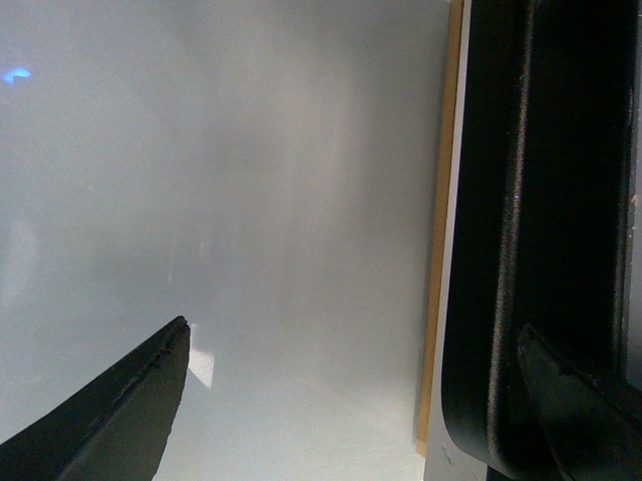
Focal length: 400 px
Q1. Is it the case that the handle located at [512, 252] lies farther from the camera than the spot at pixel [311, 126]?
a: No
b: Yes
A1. a

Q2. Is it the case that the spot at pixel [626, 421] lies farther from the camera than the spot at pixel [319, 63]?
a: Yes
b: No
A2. b

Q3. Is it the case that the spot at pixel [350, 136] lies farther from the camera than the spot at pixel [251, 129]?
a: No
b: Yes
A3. b

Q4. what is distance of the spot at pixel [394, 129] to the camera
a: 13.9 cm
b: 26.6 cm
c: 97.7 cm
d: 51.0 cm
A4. b

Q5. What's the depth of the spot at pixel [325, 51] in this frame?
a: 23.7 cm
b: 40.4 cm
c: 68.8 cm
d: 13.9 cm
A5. a

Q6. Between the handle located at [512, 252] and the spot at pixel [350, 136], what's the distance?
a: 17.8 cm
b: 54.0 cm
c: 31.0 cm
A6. a

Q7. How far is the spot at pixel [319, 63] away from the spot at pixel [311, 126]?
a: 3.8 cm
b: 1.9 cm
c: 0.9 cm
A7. a

